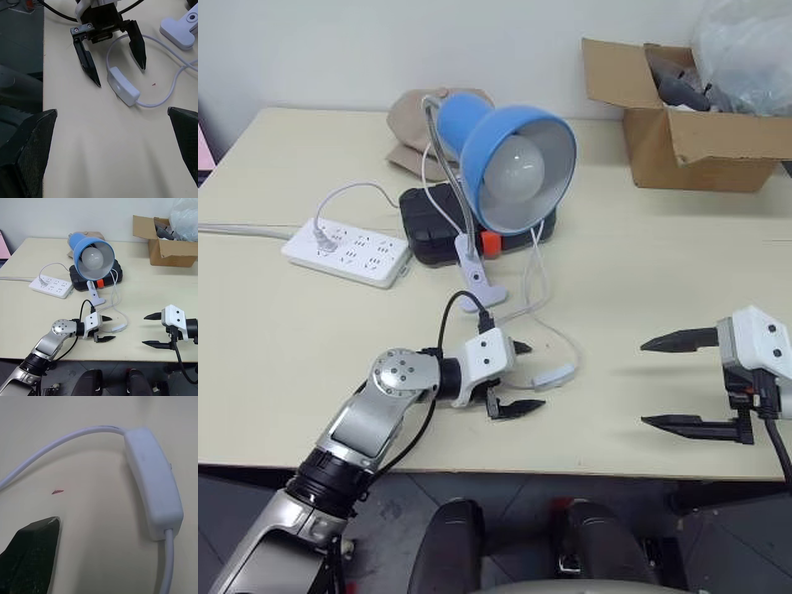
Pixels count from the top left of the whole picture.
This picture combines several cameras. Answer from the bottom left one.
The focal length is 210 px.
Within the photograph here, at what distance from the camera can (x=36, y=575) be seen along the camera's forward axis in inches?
2.90

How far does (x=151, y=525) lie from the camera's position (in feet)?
0.283

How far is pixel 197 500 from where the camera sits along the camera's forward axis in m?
0.110

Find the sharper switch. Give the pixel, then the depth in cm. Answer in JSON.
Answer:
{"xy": [152, 482], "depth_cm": 9.1}

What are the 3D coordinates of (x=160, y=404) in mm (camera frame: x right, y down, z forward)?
(50, -74, 167)

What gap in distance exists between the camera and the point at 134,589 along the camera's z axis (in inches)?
3.55

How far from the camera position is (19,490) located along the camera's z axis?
134 mm

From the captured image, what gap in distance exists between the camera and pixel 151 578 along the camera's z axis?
9.2cm

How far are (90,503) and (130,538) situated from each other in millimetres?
31

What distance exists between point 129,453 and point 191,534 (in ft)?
0.170

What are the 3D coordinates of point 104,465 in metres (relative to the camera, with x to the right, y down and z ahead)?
(0.004, -0.019, 0.134)

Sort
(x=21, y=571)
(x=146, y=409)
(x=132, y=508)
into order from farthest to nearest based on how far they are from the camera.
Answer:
(x=146, y=409) > (x=132, y=508) > (x=21, y=571)

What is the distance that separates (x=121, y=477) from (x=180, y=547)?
5.4cm

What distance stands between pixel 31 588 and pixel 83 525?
48mm

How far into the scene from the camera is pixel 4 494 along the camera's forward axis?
0.135 metres

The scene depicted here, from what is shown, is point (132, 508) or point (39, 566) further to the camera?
point (132, 508)

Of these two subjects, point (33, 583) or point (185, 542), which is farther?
point (185, 542)

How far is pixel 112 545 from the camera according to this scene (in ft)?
0.341
